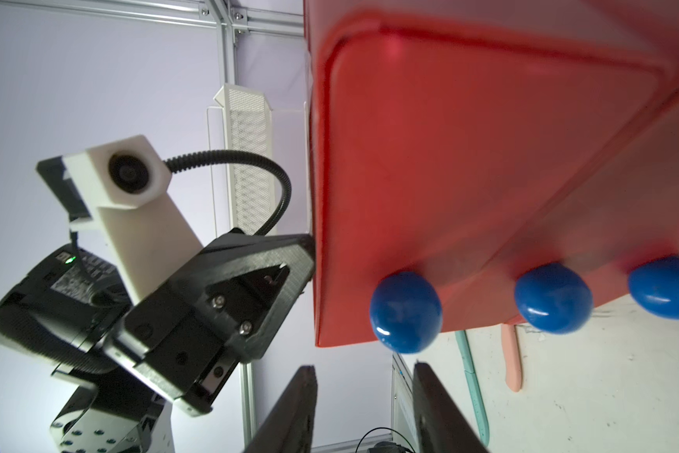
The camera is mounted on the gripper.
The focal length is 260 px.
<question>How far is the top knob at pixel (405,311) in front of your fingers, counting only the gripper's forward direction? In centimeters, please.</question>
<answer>1.6</answer>
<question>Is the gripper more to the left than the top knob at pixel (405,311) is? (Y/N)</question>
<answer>Y.</answer>
